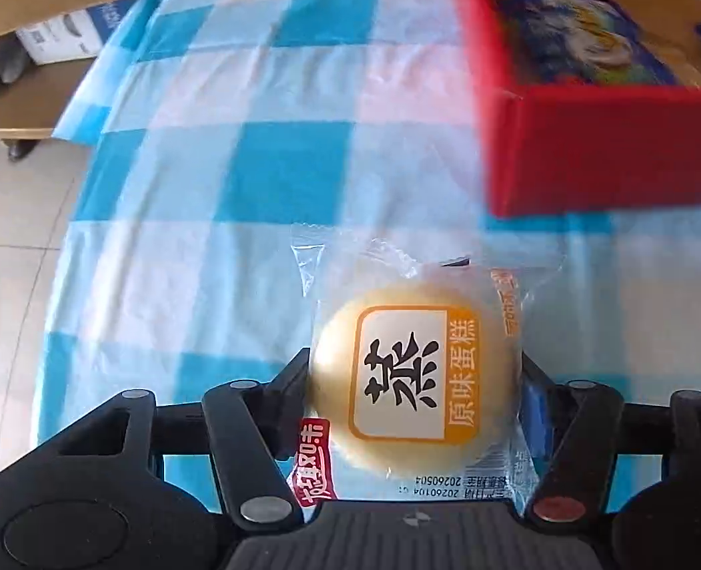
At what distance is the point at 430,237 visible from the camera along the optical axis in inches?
7.42

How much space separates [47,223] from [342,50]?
0.547 meters

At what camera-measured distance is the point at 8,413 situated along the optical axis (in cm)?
50.6

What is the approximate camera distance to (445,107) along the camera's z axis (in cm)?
21.4

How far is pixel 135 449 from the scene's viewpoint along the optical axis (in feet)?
0.252

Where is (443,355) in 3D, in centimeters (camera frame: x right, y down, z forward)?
(2.3, 1.7, 12.0)

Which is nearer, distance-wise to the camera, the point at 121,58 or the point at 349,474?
the point at 349,474

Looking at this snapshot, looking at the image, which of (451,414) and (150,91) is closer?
(451,414)

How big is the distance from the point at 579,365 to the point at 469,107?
0.409 feet

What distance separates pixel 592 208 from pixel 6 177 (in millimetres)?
825

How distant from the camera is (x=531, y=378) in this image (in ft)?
0.385

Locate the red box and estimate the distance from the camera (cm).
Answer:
[685,158], 14.4 cm

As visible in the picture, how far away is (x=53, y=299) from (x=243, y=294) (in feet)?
0.332

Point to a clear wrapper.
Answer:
[408,332]

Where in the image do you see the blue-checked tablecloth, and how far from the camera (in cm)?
(258, 171), 21.4 cm

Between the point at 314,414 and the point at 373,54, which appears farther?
the point at 373,54

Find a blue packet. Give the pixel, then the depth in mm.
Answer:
[578,31], 180 mm

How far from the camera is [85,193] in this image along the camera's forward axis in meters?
0.228

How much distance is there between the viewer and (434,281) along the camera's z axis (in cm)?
13.2

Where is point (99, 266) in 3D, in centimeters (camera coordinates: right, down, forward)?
(-11.5, -0.6, 20.8)

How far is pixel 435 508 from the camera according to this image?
0.063m
